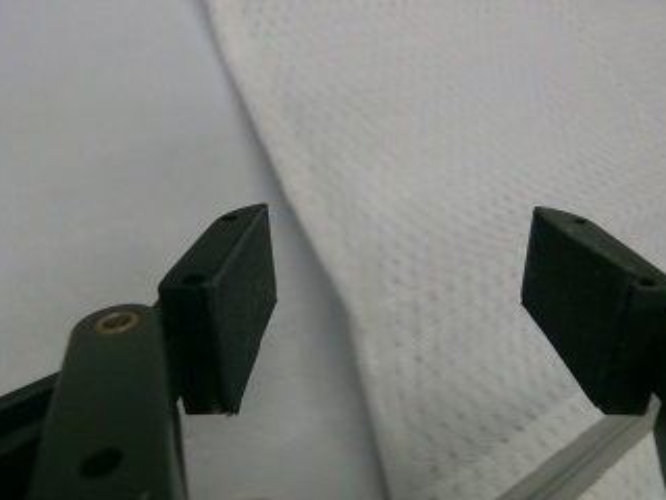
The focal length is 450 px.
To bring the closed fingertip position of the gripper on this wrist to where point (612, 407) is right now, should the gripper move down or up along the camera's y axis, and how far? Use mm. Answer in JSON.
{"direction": "down", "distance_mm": 27}

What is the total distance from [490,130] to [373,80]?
0.055 meters

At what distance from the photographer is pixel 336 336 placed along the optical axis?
14.0 centimetres

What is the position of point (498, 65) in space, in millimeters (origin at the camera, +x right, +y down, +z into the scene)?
(80, -89, 213)

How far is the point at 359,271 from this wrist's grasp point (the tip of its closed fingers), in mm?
42

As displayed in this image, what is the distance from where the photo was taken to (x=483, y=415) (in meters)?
0.137

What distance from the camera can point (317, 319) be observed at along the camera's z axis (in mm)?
141

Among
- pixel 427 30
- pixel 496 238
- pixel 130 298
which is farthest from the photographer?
pixel 427 30

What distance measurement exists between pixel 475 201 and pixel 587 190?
57 millimetres

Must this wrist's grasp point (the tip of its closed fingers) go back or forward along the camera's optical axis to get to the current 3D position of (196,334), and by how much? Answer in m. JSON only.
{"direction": "back", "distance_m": 0.033}

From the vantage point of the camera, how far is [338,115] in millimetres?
179

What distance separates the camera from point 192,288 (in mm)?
75

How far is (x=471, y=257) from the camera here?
0.162m

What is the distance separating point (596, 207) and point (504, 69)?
8.0cm

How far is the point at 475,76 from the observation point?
0.206 m

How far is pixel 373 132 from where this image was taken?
7.02 inches

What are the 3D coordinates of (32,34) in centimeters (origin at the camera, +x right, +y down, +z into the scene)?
(-10.5, -7.6, 16.7)

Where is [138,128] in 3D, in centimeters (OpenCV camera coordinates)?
(-6.5, -4.1, 15.8)

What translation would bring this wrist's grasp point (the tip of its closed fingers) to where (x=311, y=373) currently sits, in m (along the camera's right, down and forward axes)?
(-0.025, 0.034, 0.024)

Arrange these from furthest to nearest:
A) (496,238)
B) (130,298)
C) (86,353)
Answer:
(496,238) → (130,298) → (86,353)

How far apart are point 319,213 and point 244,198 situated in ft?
0.084

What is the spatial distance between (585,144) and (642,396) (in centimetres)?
15.7

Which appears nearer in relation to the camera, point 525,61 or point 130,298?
point 130,298

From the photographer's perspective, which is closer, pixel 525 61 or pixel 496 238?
pixel 496 238

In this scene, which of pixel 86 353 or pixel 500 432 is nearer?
pixel 86 353

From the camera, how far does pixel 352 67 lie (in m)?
0.192
